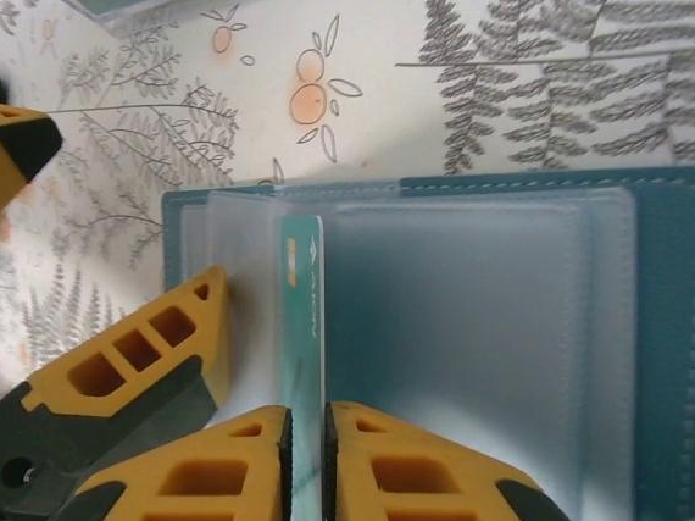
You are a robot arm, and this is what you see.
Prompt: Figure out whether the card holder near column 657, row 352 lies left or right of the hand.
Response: Hmm, right.

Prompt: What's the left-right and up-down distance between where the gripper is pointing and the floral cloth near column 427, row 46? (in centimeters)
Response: The move is 2.7cm right and 6.6cm up.

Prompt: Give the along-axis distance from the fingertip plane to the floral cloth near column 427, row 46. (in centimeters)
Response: 4.9cm along the approach axis.

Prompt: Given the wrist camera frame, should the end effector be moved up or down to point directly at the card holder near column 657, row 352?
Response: Up, in its own frame.

